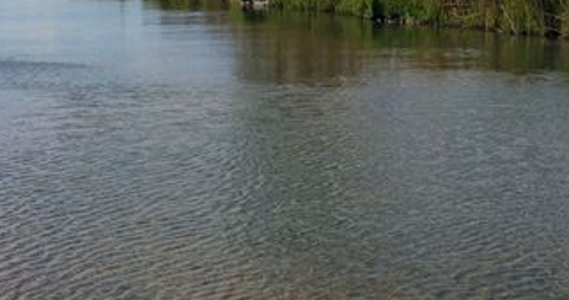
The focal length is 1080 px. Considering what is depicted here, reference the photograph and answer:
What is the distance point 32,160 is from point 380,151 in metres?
3.28

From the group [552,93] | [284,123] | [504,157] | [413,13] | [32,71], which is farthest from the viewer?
[413,13]

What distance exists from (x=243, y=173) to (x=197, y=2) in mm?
39198

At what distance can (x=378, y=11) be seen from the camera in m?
32.7

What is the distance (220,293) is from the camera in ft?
20.2

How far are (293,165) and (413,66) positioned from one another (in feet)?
30.3

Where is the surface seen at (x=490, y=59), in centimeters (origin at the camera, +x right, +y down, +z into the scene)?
(376, -166, 1998)

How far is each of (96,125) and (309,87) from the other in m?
4.47

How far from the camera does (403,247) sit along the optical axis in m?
7.12

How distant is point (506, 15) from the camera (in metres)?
26.5

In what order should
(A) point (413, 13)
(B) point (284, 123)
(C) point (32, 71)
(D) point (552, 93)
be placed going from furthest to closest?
(A) point (413, 13), (C) point (32, 71), (D) point (552, 93), (B) point (284, 123)

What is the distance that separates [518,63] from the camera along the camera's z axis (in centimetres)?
1933

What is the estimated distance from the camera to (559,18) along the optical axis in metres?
25.1

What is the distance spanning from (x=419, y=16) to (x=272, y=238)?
77.7ft

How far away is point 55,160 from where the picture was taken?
9.89 metres

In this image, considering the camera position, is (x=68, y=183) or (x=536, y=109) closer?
(x=68, y=183)

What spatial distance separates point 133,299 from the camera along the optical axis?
6.06m

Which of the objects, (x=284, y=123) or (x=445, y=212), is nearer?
(x=445, y=212)

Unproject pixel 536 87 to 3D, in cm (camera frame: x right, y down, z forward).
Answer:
(358, -89, 1559)

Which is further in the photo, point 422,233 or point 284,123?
point 284,123

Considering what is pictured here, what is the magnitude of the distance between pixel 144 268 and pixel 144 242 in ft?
1.97

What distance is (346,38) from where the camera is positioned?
25.6m

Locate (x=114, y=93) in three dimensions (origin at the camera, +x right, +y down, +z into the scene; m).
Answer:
(-2.39, -0.80, 15.10)
